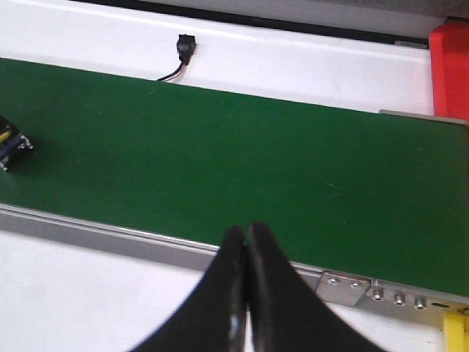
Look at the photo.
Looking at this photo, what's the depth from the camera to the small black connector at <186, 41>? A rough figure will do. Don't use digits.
fifty centimetres

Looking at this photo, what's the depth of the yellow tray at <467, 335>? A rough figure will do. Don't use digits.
thirty-two centimetres

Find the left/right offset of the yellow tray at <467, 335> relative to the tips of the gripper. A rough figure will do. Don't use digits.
seventeen centimetres to the right

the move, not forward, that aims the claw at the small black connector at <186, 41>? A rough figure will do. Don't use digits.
eight centimetres to the left, two centimetres up

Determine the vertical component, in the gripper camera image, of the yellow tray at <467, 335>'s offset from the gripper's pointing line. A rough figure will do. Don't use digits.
eighteen centimetres down

